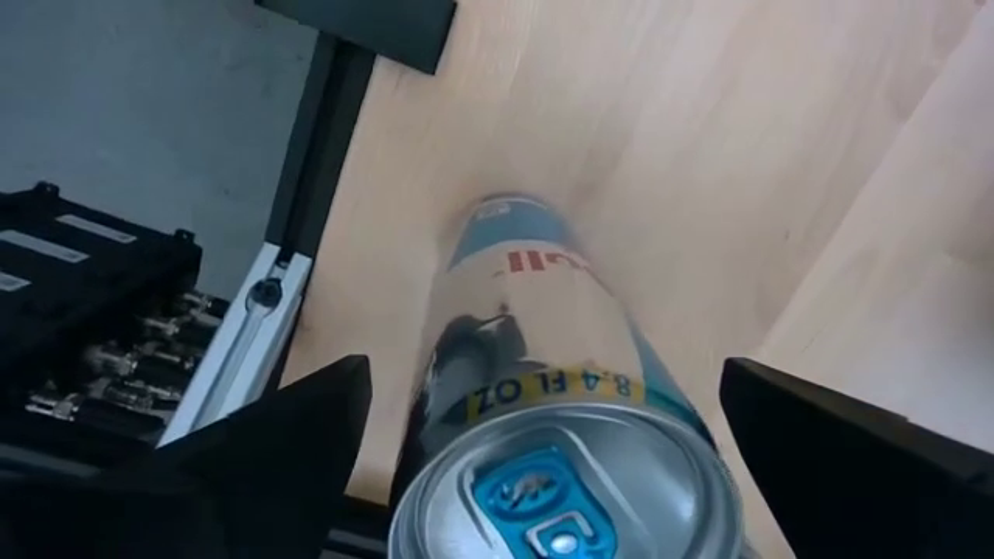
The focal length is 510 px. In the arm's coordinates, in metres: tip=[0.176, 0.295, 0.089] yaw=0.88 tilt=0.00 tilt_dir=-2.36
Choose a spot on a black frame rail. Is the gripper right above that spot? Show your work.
Black frame rail: at (311, 185)
Going straight down, the gripper lands at: (547, 368)
Gap right in the picture: about -0.078 m
Gap up in the picture: about 0.024 m
Picture right, in the arm's axes = (cos(yaw), sin(yaw)) = (cos(0.88), sin(0.88)) = (0.637, 0.771)
Picture up, in the arm's axes = (-sin(yaw), cos(yaw)) = (-0.771, 0.637)
Move = gap right * picture right + gap up * picture up = -0.078 * (0.637, 0.771) + 0.024 * (-0.771, 0.637) = (-0.068, -0.045) m
New position = tip + move = (0.176, 0.295) + (-0.068, -0.045) = (0.108, 0.250) m
Distance to move = sqrt((-0.068)^2 + (-0.045)^2) = 0.082 m
Lined up (within 0.02 m)? 0.082 >= 0.02, so no
